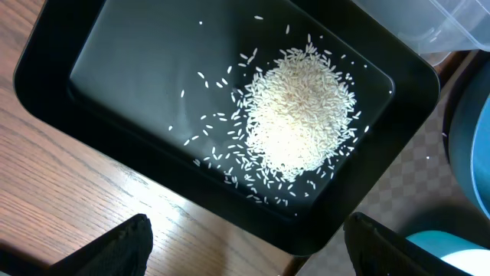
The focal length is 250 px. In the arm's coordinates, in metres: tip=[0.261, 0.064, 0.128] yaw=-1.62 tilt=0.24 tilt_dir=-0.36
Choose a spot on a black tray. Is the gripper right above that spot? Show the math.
Black tray: at (101, 90)
Where the gripper would land: (235, 142)
Offset right in the picture ≈ -0.113 m
Offset up in the picture ≈ 0.045 m
Picture right, in the arm's axes = (cos(yaw), sin(yaw)) = (cos(-1.62), sin(-1.62)) = (-0.049, -0.999)
Picture up, in the arm's axes = (-sin(yaw), cos(yaw)) = (0.999, -0.049)
Move = offset right × picture right + offset up × picture up = -0.113 × (-0.049, -0.999) + 0.045 × (0.999, -0.049) = (0.050, 0.111) m
Target = tip + move = (0.261, 0.064) + (0.050, 0.111) = (0.311, 0.175) m
Distance to move = √(0.050² + 0.111²) = 0.122 m
Lined up (within 0.02 m)? 0.122 ≥ 0.02, so no
